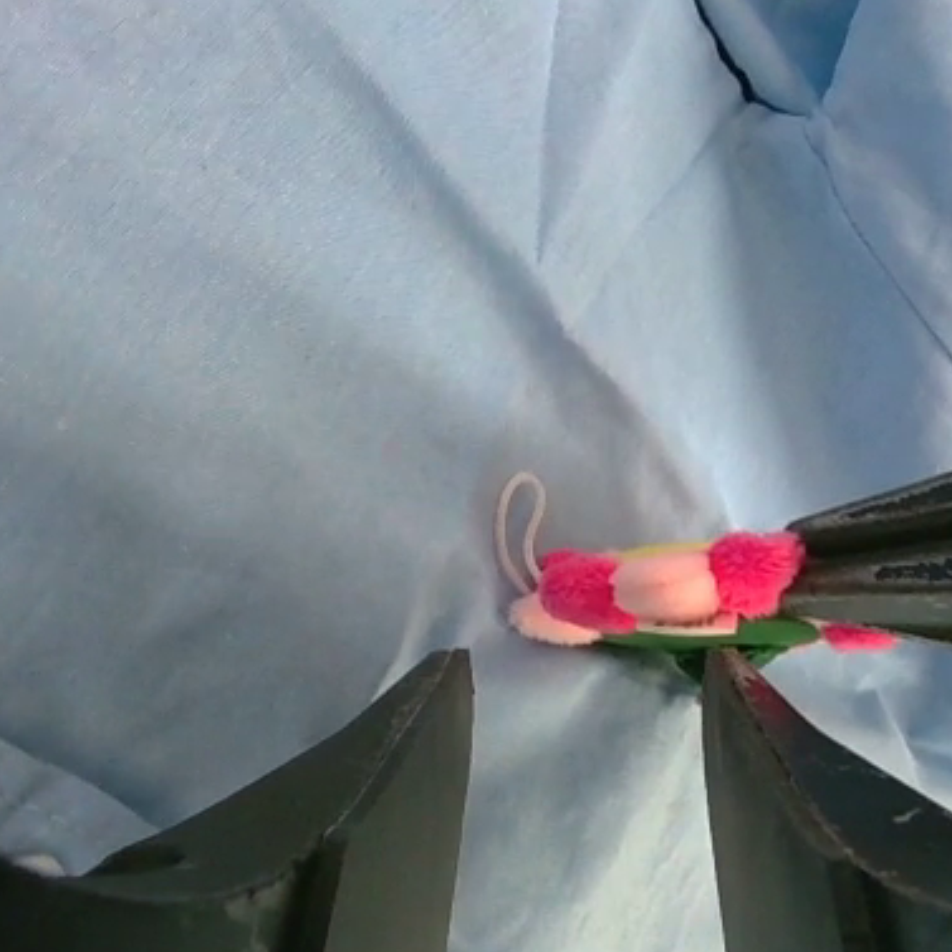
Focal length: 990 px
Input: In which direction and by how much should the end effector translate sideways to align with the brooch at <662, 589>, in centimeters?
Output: Right 1.2 cm
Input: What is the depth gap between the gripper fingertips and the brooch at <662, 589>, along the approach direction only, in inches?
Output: 0.4 in
